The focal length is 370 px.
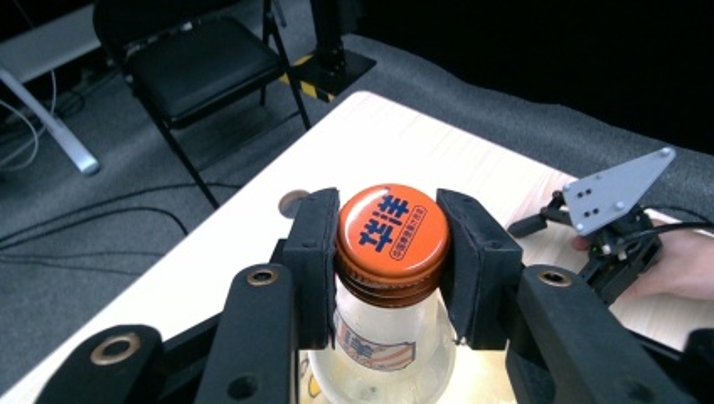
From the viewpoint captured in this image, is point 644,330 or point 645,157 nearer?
point 645,157

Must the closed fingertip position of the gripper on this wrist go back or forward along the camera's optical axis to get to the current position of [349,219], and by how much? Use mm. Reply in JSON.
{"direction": "back", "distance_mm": 22}

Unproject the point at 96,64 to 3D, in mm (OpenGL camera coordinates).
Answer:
(-1326, 701, -1846)

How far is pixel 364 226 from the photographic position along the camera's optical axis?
9.0cm

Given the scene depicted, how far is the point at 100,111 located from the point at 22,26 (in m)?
0.396

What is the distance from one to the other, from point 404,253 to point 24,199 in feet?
6.033

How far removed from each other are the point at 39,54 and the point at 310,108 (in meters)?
1.093

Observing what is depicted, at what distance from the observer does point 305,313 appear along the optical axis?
79 millimetres

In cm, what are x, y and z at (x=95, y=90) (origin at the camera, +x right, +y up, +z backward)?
(-128.8, 55.2, -178.2)

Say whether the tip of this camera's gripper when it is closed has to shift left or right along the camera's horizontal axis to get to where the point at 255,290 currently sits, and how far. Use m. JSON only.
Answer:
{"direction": "left", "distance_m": 0.028}

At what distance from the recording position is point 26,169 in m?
1.493

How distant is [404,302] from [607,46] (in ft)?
4.284

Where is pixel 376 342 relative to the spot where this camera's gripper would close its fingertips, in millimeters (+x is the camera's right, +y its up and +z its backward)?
(-4, -31, 12)

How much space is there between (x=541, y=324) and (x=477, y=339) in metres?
0.022

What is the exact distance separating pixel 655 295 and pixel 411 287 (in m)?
0.438

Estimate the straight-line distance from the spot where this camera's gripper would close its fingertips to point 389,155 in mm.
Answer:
431

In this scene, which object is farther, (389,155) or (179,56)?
(179,56)

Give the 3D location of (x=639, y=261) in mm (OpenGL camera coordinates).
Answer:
(239, -50, -308)

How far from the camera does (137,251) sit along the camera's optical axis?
1213 mm

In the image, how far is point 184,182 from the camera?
1.373 m

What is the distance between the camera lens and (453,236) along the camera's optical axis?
0.089m

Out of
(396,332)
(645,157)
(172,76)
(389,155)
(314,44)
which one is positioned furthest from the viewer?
(314,44)

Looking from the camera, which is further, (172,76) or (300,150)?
(172,76)

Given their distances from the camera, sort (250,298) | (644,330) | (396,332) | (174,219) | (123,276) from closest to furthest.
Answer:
(250,298) < (396,332) < (644,330) < (123,276) < (174,219)

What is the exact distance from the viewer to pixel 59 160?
150.2 cm

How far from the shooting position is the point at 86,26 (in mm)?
1549

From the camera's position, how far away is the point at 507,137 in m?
1.293
